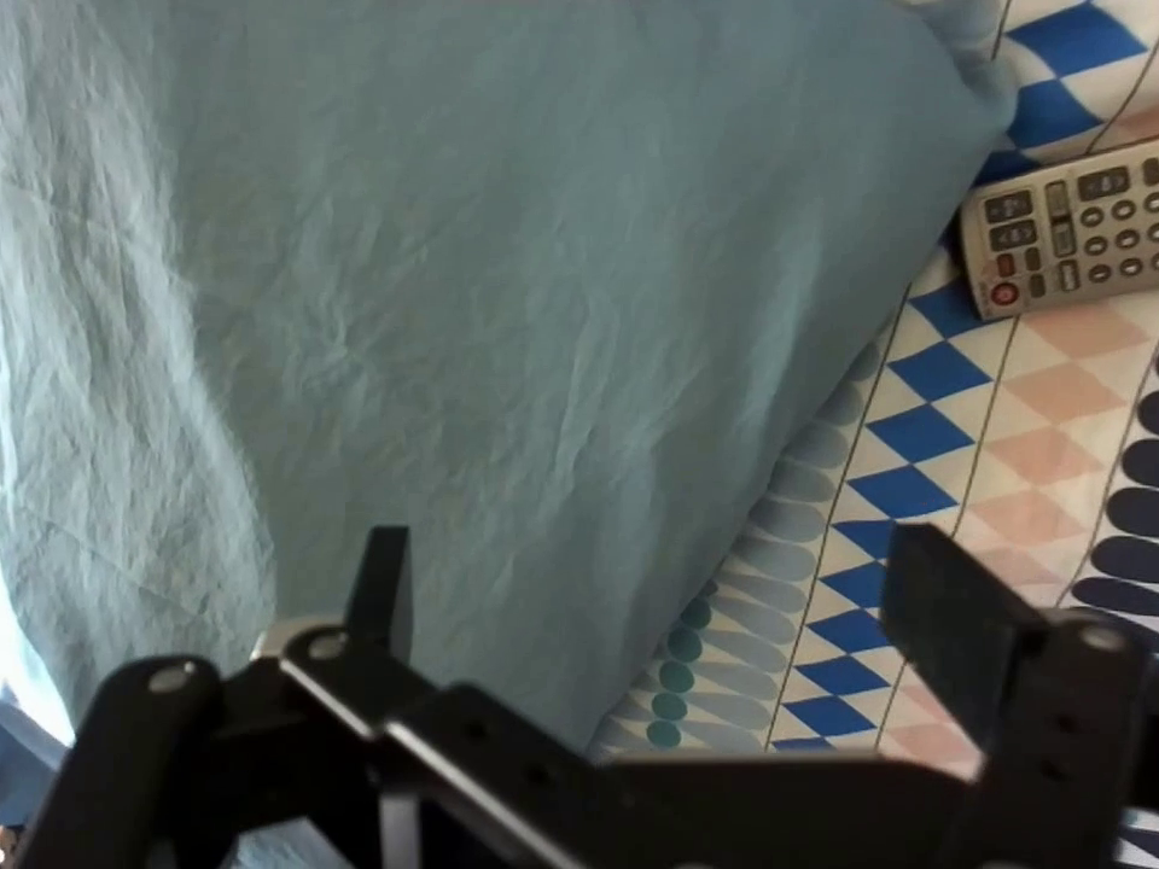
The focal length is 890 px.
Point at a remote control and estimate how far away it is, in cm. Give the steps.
Pixel: (1122, 221)
Edges: (1100, 153), (1131, 290)
Size in the image = √((1131 - 1100)² + (290 - 153)²) = 140 px
True size ≈ 4.6 cm
Depth = focal length · true size / size in the image = 890 · 4.6 / 140 = 29.2 cm
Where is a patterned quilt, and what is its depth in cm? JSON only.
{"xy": [1041, 430], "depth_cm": 31.6}
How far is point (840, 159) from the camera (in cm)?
27.8
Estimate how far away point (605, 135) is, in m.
0.291
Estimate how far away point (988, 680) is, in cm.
12.9
